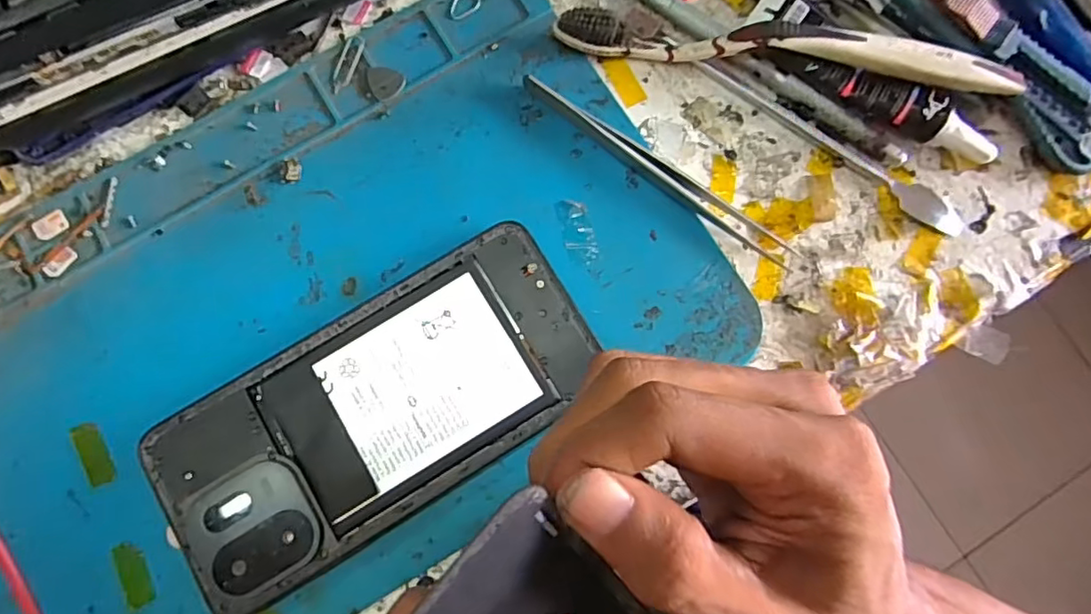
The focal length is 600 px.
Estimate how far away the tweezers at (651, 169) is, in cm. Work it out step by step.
Edges: (524, 80), (787, 259)
True span parallel to the image plane ≈ 12.7 cm
Span in pixels = √((787 − 524)² + (259 − 80)²) = 318 px
Distance = focal length × true span / span in pixels = 600 × 12.7 / 318 = 24.0 cm
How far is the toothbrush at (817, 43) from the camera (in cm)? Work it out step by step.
Edges: (552, 25), (1008, 70)
True span parallel to the image plane ≈ 18.1 cm
Span in pixels = √((1008 − 552)² + (70 − 25)²) = 458 px
Distance = focal length × true span / span in pixels = 600 × 18.1 / 458 = 23.7 cm
